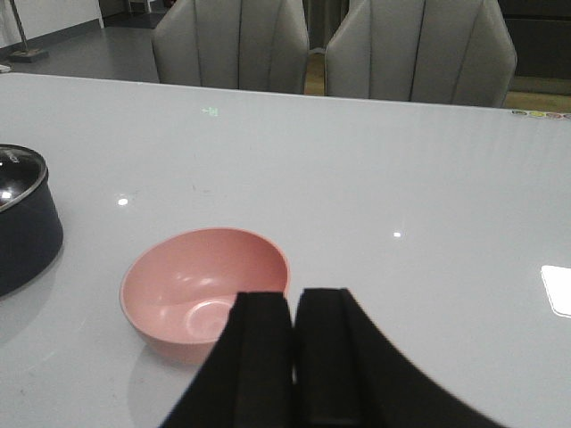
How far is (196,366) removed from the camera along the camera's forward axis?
35.2 cm

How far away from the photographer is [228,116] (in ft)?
2.577

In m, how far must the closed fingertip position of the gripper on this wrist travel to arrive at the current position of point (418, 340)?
0.292

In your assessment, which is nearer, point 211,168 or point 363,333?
point 363,333

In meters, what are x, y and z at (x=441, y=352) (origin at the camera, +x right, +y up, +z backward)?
(0.129, -0.122, -0.362)

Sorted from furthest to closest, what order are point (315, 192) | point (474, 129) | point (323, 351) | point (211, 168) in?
point (474, 129) → point (211, 168) → point (315, 192) → point (323, 351)

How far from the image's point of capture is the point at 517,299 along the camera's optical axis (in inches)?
16.23

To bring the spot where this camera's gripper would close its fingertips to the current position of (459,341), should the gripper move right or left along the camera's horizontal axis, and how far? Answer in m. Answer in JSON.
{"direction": "right", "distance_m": 0.145}

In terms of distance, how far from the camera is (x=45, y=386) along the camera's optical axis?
339mm

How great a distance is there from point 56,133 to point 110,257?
1.222ft

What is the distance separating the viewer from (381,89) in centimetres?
119.2

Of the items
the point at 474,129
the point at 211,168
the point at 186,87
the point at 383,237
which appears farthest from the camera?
the point at 186,87

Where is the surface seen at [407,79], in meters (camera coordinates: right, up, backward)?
(0.331, 0.330, -1.177)

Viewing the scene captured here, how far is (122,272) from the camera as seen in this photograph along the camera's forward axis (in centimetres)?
44.4

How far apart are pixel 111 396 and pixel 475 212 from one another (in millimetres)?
431

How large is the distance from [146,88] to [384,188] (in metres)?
0.579

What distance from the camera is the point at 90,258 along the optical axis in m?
0.463

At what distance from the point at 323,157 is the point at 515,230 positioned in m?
0.272

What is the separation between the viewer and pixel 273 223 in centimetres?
51.4

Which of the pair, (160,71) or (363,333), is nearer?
(363,333)

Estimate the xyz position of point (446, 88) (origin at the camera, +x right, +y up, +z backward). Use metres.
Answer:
(0.417, 0.293, -1.127)

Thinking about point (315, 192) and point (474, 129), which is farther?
point (474, 129)

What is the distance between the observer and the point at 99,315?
39.9 cm

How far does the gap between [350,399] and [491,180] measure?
1.917 feet

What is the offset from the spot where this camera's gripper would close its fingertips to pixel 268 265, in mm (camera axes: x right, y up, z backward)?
(-15, -23, -272)

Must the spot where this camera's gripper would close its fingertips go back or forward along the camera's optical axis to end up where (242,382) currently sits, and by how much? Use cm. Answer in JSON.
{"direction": "back", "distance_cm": 3.9}

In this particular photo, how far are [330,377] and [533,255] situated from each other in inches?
18.18
